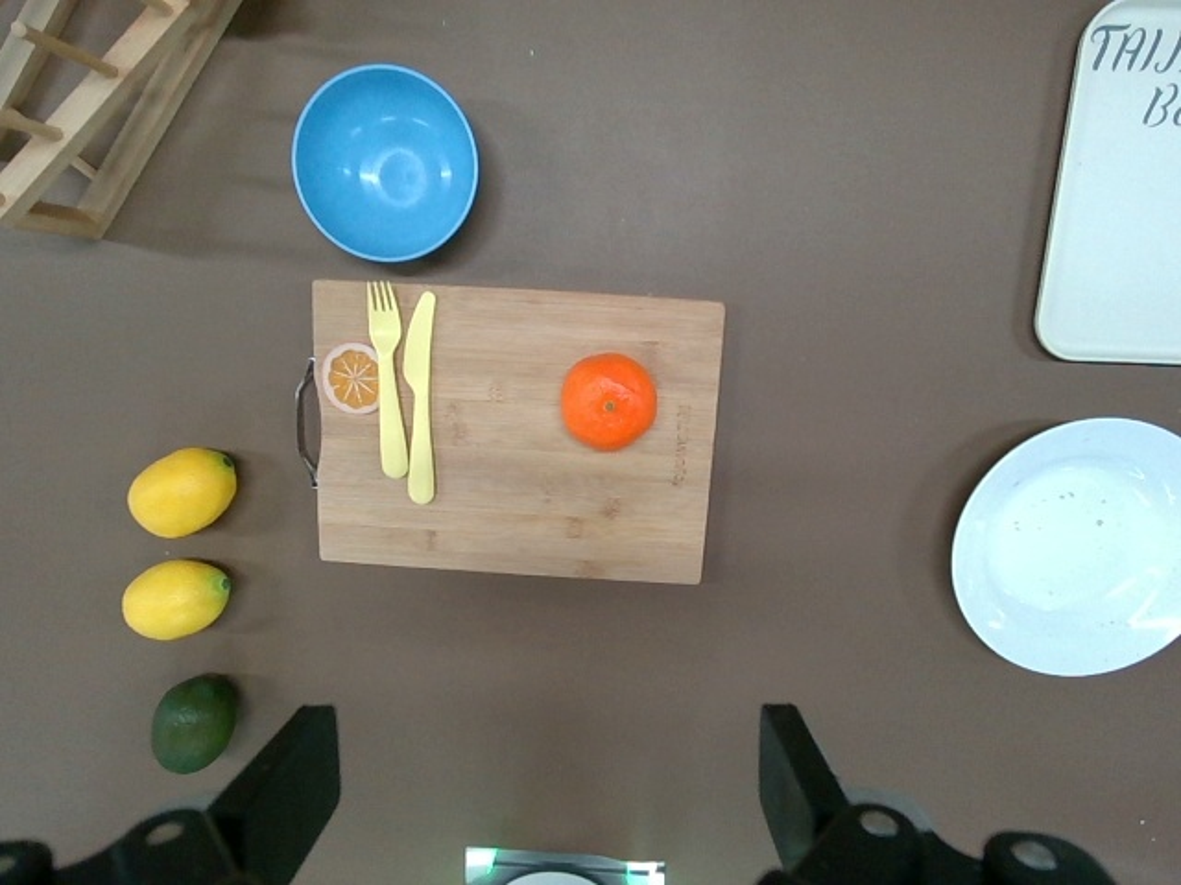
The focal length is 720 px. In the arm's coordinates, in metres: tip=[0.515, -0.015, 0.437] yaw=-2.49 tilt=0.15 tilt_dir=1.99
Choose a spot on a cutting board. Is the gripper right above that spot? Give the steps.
Cutting board: pixel (530, 502)
Spot straight below the gripper: (600, 414)
Offset right in the image ≈ -0.061 m
Offset up in the image ≈ -0.085 m
Image right, in the arm's axes = (cos(yaw), sin(yaw)) = (cos(-2.49), sin(-2.49)) = (-0.795, -0.606)
Image up, in the arm's axes = (-sin(yaw), cos(yaw)) = (0.606, -0.795)
Move = offset right * image right + offset up * image up = -0.061 * (-0.795, -0.606) + (-0.085) * (0.606, -0.795) = (-0.003, 0.105) m
Target = tip + move = (0.515, -0.015) + (-0.003, 0.105) = (0.512, 0.090) m
Distance to move = sqrt((-0.003)^2 + 0.105^2) = 0.105 m
Lined up (within 0.02 m)? 0.105 >= 0.02, so no
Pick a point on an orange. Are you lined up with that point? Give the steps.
Orange: pixel (609, 391)
Spot straight below the gripper: (600, 414)
Offset right in the image ≈ 0.008 m
Offset up in the image ≈ 0.017 m
Image right, in the arm's axes = (cos(yaw), sin(yaw)) = (cos(-2.49), sin(-2.49)) = (-0.795, -0.606)
Image up, in the arm's axes = (-sin(yaw), cos(yaw)) = (0.606, -0.795)
Move = offset right * image right + offset up * image up = 0.008 * (-0.795, -0.606) + 0.017 * (0.606, -0.795) = (0.004, -0.018) m
Target = tip + move = (0.515, -0.015) + (0.004, -0.018) = (0.519, -0.033) m
Distance to move = sqrt(0.004^2 + (-0.018)^2) = 0.018 m
Lined up (within 0.02 m)? 0.018 < 0.02, so yes
